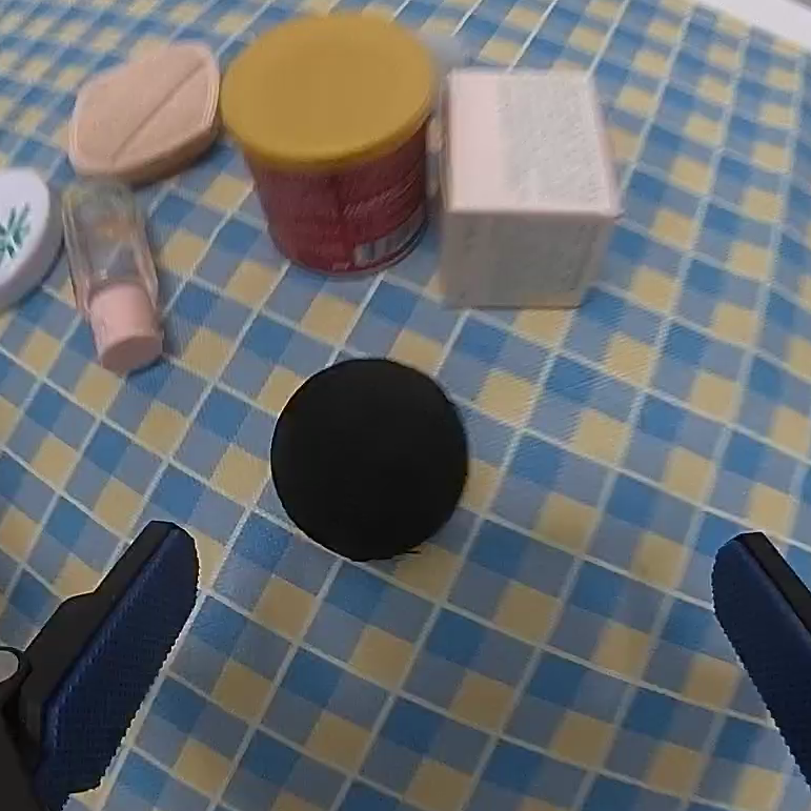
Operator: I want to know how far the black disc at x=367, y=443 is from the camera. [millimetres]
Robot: Looks like 172 mm.
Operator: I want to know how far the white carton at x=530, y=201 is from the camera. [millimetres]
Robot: Looks like 152 mm.
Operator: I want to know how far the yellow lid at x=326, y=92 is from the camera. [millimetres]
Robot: Looks like 153 mm.
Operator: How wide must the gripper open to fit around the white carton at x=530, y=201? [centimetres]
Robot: I'd say 4 cm.
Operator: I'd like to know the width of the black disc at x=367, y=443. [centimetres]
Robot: It's about 5 cm across.
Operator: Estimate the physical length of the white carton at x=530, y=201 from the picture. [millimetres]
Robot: Around 68 mm, longest side.
